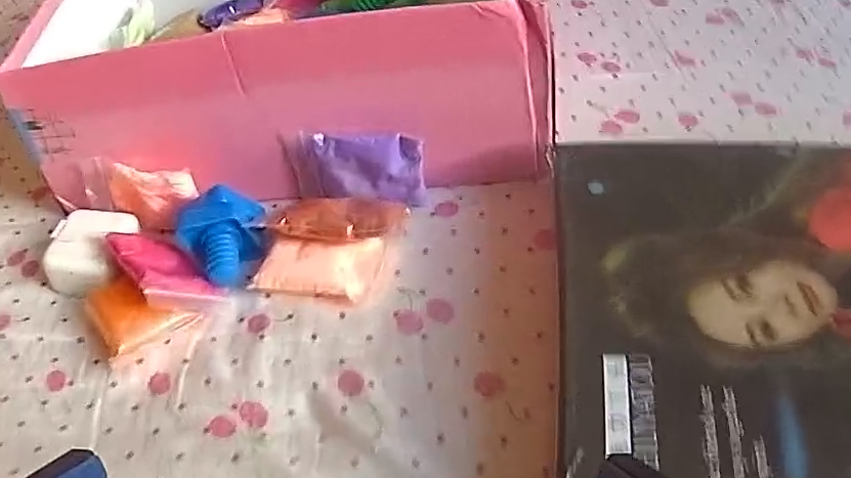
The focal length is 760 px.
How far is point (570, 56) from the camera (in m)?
0.450
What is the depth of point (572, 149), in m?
0.345
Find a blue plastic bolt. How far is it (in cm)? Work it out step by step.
Position in the image: (217, 222)
Opposite edges: (194, 258), (261, 206)
Span in pixels = √((261 - 194)² + (258 - 206)²) = 85 px
True span ≈ 4.2 cm
Depth = focal length × true span / span in pixels = 760 × 4.2 / 85 = 37.6 cm
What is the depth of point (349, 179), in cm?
37.7
